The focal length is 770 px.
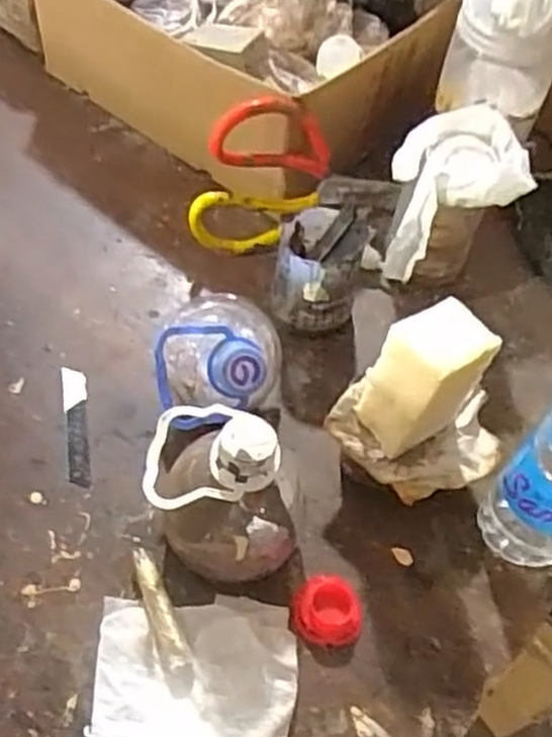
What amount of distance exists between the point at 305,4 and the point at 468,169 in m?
0.203

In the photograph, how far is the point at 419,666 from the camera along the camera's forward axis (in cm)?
47.3

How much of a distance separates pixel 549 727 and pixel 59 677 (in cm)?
102.5

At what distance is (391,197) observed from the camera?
0.687m

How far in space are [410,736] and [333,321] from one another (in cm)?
29.7

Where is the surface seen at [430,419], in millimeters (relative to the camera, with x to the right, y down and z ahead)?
(94, 33, 482)

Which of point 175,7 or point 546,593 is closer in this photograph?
point 546,593

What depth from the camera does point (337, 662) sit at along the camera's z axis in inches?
18.45

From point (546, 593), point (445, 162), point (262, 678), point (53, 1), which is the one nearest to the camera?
point (262, 678)

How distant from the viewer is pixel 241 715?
431 mm

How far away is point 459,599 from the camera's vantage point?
0.500 meters

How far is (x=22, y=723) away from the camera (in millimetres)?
431

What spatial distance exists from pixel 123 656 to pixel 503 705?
776mm

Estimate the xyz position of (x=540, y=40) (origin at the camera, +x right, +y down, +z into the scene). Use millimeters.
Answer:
(185, -229, 592)

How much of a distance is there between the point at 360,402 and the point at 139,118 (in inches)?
14.03

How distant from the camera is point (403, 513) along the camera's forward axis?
53.3cm

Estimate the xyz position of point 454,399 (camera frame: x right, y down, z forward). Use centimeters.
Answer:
(10.7, 2.1, 47.6)

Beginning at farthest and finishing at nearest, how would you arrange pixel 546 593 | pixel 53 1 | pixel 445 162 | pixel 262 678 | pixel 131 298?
pixel 53 1 → pixel 131 298 → pixel 445 162 → pixel 546 593 → pixel 262 678

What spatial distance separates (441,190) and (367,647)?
316 mm

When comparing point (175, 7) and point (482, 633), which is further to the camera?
point (175, 7)

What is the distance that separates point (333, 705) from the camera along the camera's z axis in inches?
17.88

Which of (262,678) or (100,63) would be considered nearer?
(262,678)

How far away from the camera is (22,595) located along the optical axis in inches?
18.70
